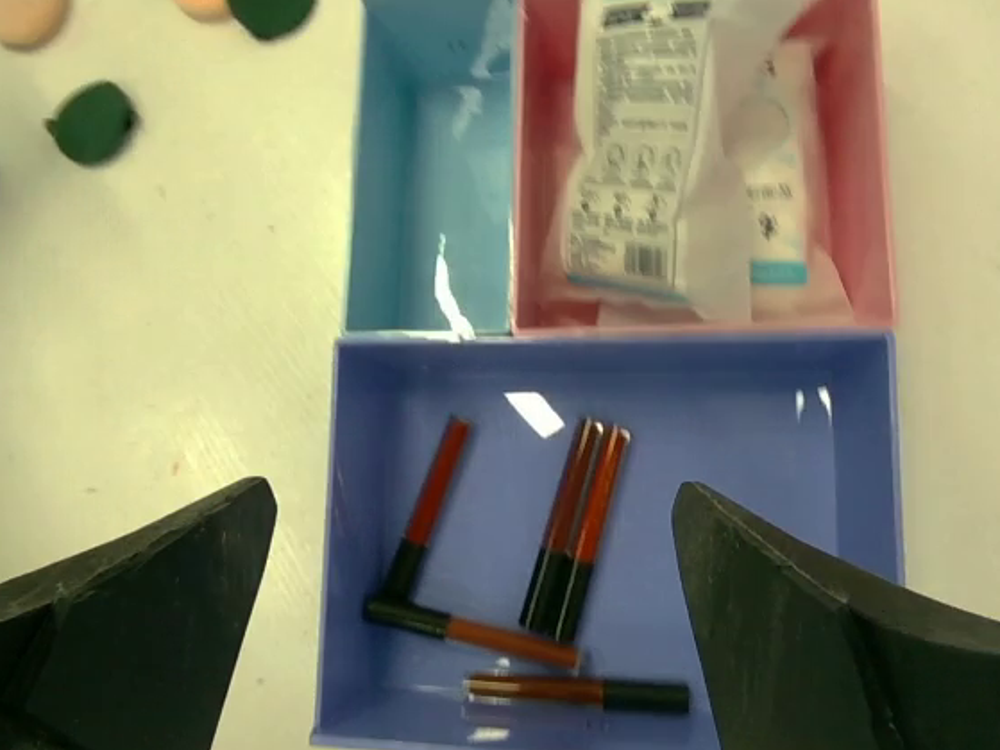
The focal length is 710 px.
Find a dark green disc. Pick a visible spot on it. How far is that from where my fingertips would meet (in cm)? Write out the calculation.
Where the fingertips would meet: at (469, 496), depth: about 14.9 cm
Dark green disc: at (272, 9), depth: about 40.9 cm
Forward = object depth - fingertip depth = 40.9 - 14.9 = 26.0 cm
Right of the fingertips: about -12.6 cm
Down from the fingertips: about -25.2 cm
Straight-line distance = sqrt(forward^2 + right^2 + down^2) = sqrt(26.0^2 + (-12.6)^2 + (-25.2)^2) = 38.3 cm
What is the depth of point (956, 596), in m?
0.31
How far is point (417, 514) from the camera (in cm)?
34.2
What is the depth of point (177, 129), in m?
0.42
